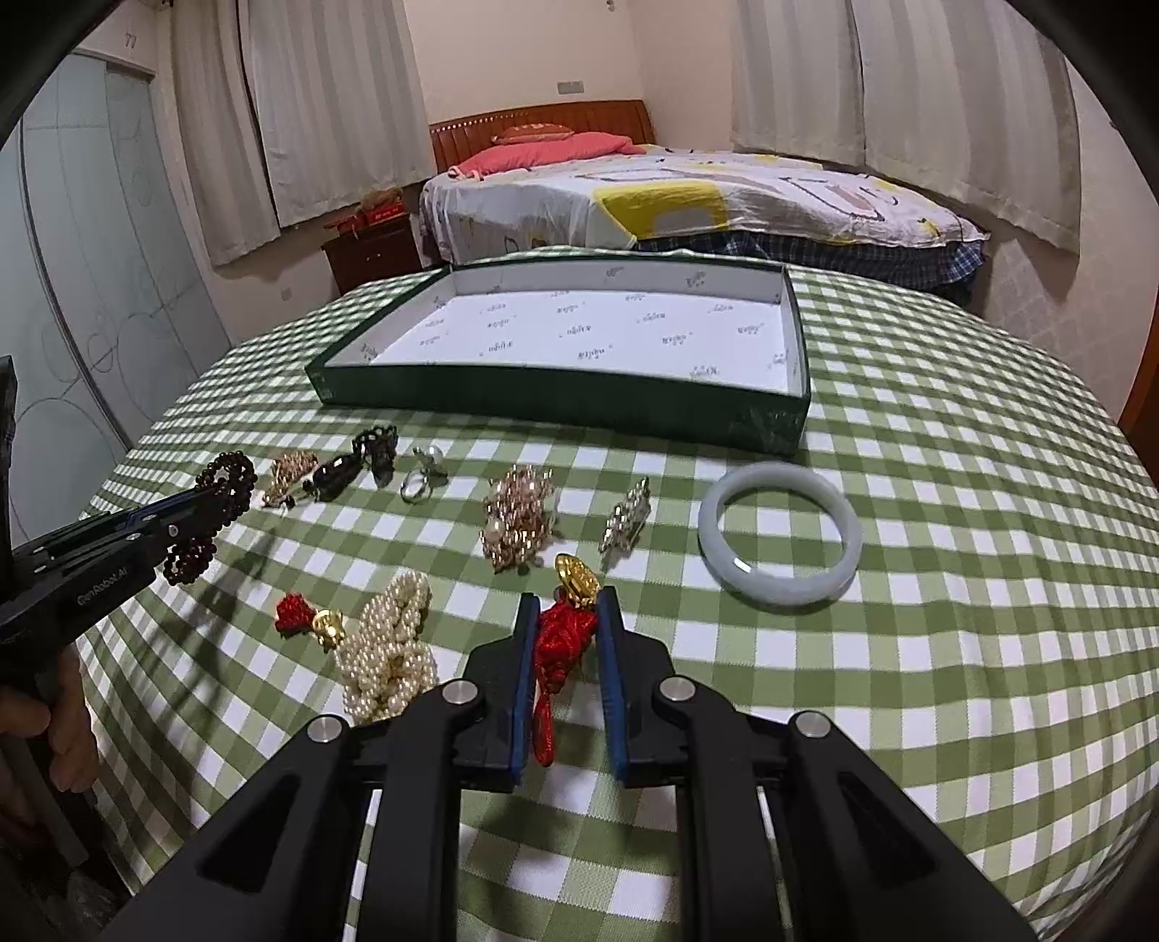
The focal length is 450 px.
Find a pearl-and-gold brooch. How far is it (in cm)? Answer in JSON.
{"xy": [517, 522], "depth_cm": 17.2}
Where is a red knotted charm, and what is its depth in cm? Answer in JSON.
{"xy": [554, 645], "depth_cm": 10.8}
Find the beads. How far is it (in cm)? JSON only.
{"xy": [242, 488], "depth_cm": 18.0}
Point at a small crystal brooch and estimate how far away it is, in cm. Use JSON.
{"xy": [627, 518], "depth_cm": 16.8}
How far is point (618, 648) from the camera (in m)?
0.09
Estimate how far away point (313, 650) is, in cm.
15.3
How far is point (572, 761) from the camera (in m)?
0.12
